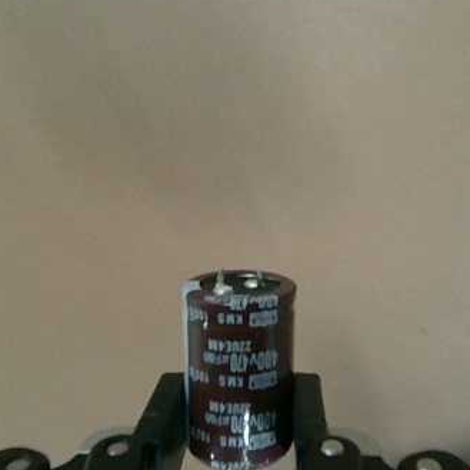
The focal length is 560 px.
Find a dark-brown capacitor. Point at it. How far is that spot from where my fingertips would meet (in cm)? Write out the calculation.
Where the fingertips would meet: at (238, 425), depth ≈ 16.4 cm
Dark-brown capacitor: at (239, 360), depth ≈ 13.4 cm
Ahead = object depth - fingertip depth = 13.4 - 16.4 = -3.0 cm
Right of the fingertips ≈ 0.2 cm
Down from the fingertips ≈ -2.7 cm
Distance = √(ahead² + right² + down²) = √((-3.0)² + 0.2² + (-2.7)²) = 4.0 cm
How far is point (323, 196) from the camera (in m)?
0.264
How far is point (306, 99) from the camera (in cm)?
26.0
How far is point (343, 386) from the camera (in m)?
0.272
